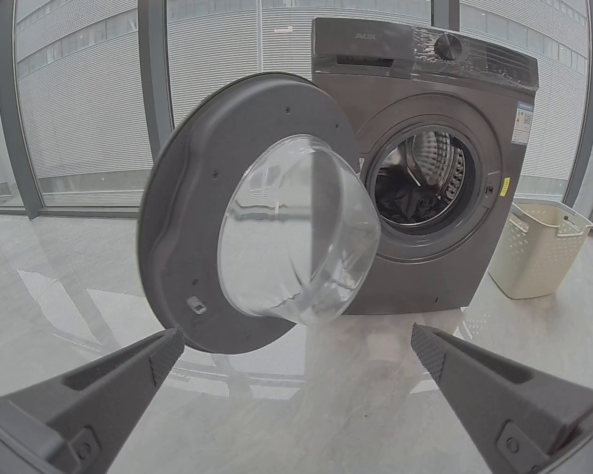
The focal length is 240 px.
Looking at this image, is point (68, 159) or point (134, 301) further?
point (68, 159)

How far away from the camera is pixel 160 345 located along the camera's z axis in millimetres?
85

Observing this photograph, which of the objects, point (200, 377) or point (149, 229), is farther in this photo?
point (200, 377)

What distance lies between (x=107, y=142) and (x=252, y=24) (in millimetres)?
1131

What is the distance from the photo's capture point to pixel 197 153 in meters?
0.213

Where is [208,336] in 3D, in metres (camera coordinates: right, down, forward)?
(-0.114, 0.133, 0.303)

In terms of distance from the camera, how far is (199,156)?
21.4cm

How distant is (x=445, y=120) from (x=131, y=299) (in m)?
1.171

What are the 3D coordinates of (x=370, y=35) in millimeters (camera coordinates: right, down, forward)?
(152, -399, 378)

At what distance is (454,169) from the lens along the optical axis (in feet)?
2.023

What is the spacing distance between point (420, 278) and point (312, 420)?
0.496 m

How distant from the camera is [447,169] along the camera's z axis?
2.047ft

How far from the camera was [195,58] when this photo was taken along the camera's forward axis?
3.264ft

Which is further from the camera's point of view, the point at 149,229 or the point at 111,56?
the point at 111,56

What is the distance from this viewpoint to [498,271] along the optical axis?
859 millimetres

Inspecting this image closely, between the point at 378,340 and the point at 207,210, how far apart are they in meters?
0.687

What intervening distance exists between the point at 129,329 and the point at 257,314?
0.656m

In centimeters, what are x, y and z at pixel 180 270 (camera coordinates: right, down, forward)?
(-12.2, 3.7, 24.2)

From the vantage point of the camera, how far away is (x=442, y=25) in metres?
0.789

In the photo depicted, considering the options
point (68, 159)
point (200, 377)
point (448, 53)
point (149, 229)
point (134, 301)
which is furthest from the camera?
point (68, 159)

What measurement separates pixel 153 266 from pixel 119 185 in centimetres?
160.0

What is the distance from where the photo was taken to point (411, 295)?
0.742 meters

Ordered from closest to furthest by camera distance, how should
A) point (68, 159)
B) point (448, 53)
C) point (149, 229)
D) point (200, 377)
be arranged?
point (149, 229) → point (448, 53) → point (200, 377) → point (68, 159)
